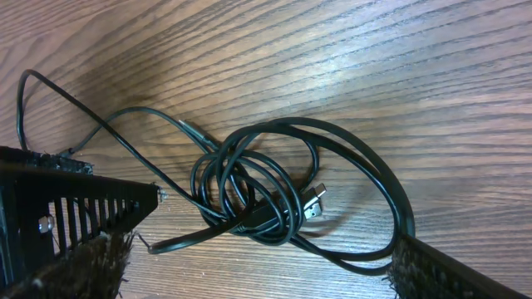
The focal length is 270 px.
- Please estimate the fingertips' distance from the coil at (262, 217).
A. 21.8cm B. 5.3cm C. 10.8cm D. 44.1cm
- C
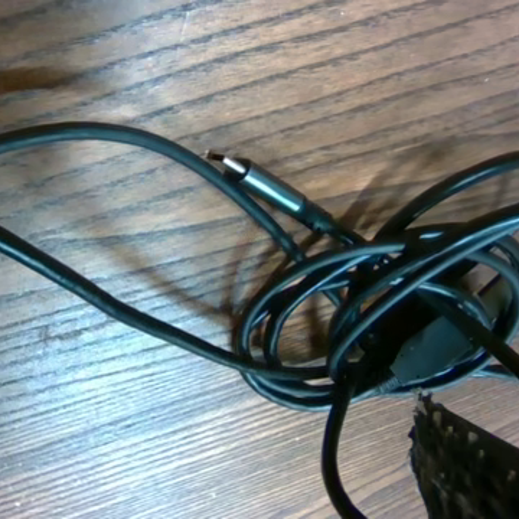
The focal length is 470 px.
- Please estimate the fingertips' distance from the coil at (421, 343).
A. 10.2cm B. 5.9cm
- A
